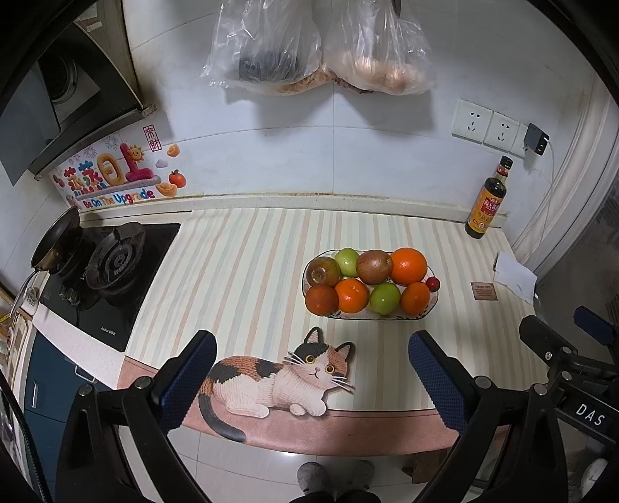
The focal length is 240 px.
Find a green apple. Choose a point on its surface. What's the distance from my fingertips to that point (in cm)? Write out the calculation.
Where the fingertips would meet: pixel (310, 325), depth ≈ 13.1 cm
Green apple: pixel (385, 296), depth ≈ 39.7 cm
Forward = object depth - fingertip depth = 39.7 - 13.1 = 26.6 cm
Right of the fingertips ≈ 13.0 cm
Down from the fingertips ≈ 2.3 cm
Total distance = sqrt(forward^2 + right^2 + down^2) = sqrt(26.6^2 + 13.0^2 + 2.3^2) = 29.7 cm
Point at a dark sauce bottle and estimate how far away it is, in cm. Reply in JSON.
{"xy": [493, 191], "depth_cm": 42.3}
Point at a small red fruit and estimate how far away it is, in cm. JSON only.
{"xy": [433, 283], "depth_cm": 41.4}
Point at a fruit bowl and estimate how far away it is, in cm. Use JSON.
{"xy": [366, 313], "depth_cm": 42.4}
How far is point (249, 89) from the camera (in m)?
0.37
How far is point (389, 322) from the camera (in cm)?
42.5
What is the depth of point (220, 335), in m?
0.42
